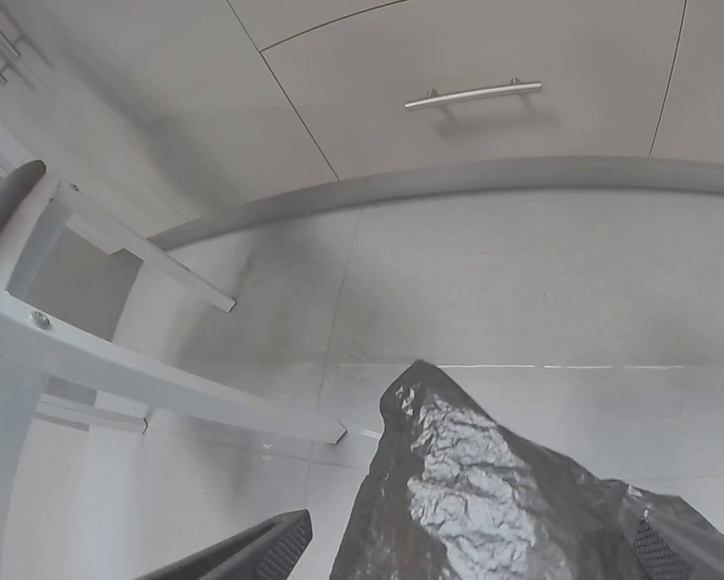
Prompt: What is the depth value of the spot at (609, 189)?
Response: That's 17 in.

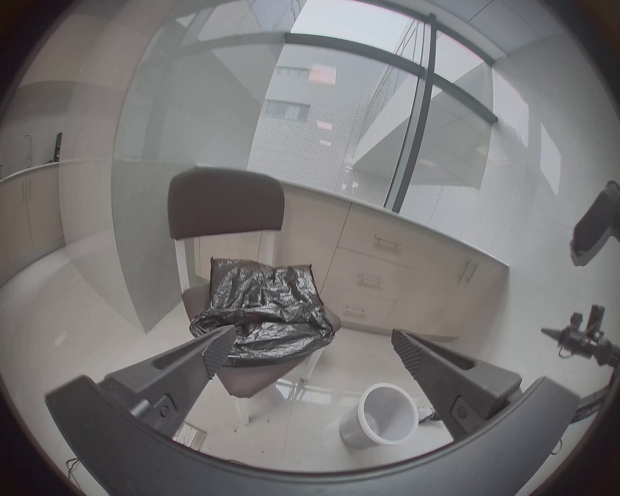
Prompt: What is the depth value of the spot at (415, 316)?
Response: That's 36 in.

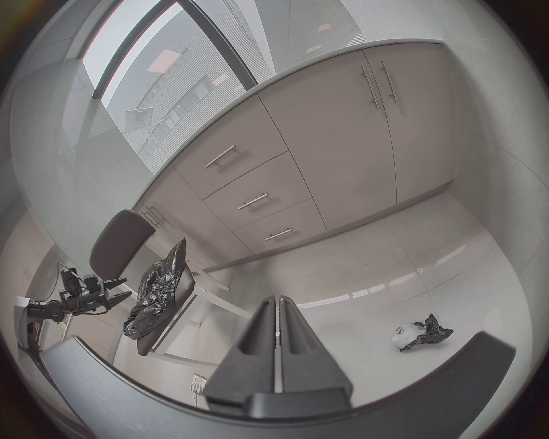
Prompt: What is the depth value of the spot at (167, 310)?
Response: That's 14 in.

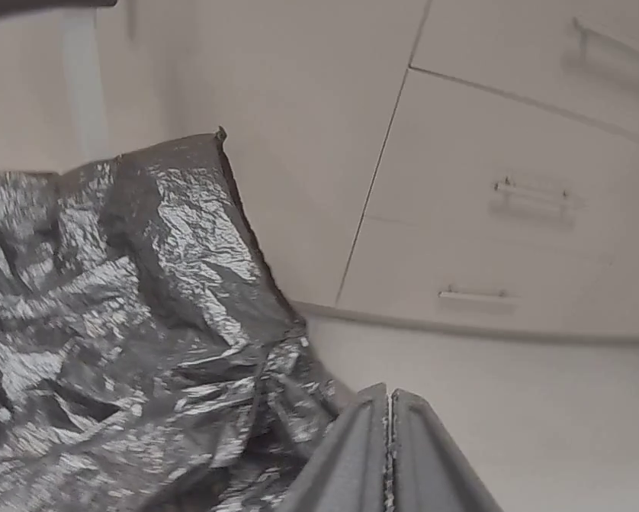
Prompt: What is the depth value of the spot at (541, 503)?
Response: That's 23 in.

